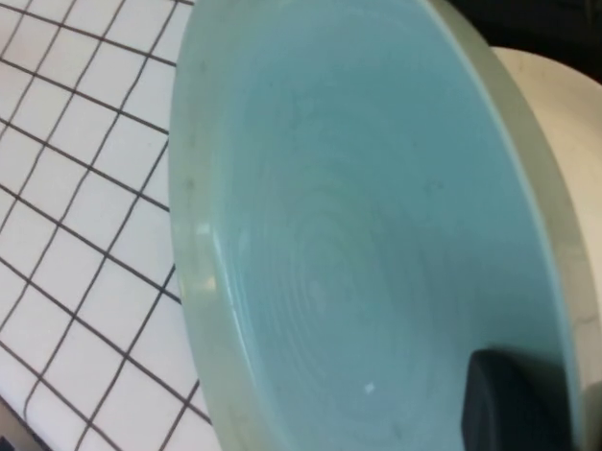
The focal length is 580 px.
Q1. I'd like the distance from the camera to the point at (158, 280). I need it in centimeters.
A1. 34.6 cm

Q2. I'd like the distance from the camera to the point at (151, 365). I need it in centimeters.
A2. 33.7 cm

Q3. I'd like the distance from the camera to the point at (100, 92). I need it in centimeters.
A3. 39.2 cm

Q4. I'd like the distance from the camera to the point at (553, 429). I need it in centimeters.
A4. 8.4 cm

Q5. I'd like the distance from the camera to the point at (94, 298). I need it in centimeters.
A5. 36.3 cm

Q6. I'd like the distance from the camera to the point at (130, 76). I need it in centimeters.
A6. 38.3 cm

